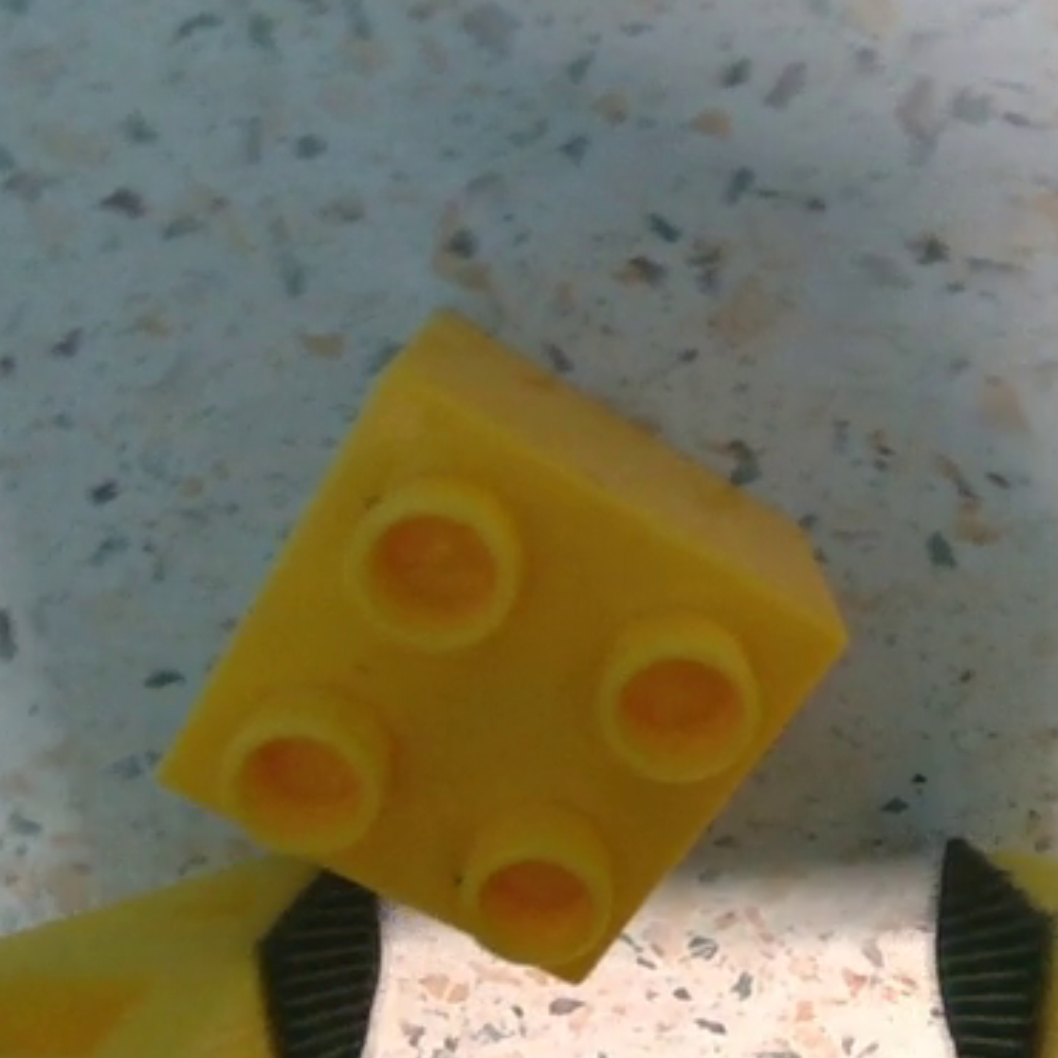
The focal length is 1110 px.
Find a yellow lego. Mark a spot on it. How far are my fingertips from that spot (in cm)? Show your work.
Where the fingertips would meet: pixel (657, 905), depth ≈ 9.3 cm
Yellow lego: pixel (524, 644), depth ≈ 6.6 cm
Forward = object depth - fingertip depth = 6.6 - 9.3 = -2.7 cm
Right of the fingertips ≈ -0.8 cm
Down from the fingertips ≈ -2.6 cm
Straight-line distance = √(forward² + right² + down²) = √((-2.7)² + (-0.8)² + (-2.6)²) = 3.8 cm
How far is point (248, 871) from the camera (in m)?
0.08
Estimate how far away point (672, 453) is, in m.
0.08
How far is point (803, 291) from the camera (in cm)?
7.8
